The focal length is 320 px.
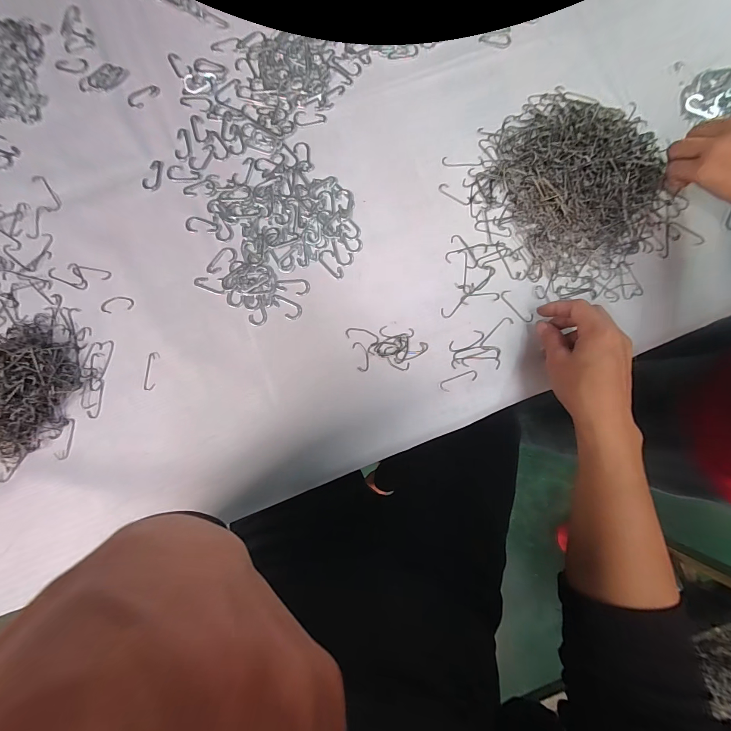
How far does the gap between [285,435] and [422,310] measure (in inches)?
7.80

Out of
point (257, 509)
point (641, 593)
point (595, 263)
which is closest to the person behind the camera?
point (641, 593)

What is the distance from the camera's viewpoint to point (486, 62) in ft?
1.210

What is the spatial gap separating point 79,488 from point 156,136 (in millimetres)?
385

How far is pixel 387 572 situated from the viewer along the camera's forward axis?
0.349 m

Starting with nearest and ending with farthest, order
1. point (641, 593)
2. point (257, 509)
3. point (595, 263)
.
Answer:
point (641, 593) → point (257, 509) → point (595, 263)

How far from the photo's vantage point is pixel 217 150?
355 mm

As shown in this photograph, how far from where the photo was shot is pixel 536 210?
1.144ft

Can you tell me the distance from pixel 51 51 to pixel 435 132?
448mm

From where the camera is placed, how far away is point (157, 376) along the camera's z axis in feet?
1.094

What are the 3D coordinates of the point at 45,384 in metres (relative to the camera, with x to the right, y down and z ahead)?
(-0.318, 0.019, 0.313)

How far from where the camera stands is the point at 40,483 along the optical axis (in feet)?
1.053

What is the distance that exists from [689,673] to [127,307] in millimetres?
561

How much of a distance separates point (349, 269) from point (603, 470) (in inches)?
11.56

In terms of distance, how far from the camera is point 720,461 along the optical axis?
0.361m

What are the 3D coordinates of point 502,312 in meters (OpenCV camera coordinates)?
(0.150, -0.058, 0.345)

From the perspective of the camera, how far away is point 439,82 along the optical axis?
1.201ft

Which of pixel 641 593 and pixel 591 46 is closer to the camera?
pixel 641 593

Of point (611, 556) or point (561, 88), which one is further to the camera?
point (561, 88)

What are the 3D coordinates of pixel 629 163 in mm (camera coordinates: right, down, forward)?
(274, -210, 328)

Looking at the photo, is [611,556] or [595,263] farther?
[595,263]

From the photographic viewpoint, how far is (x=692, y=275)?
1.168 ft

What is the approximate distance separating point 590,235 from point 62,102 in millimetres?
605
